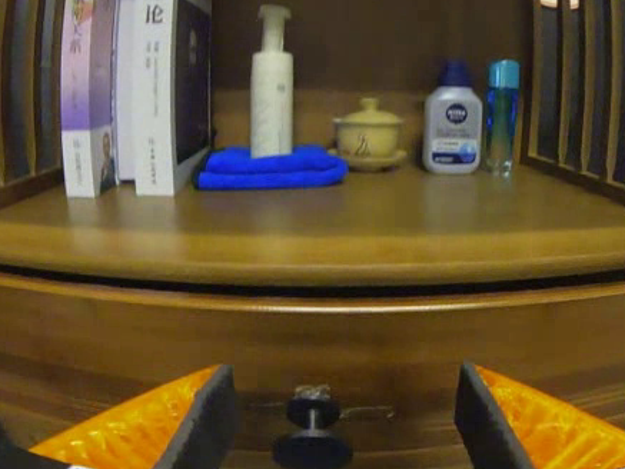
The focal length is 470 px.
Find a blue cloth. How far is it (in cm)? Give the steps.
Pixel: (308, 158)
Opposite edges: (206, 161), (339, 158)
Apparent span = sqrt((339 - 206)^2 + (161 - 158)^2) = 133 px
Physical span ≈ 12.1 cm
Depth = focal length * physical span / apparent span = 470 * 12.1 / 133 = 42.8 cm
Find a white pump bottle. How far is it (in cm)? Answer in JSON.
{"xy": [269, 86], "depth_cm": 45.6}
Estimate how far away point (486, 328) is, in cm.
21.1
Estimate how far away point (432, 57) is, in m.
0.57
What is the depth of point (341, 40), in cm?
55.2
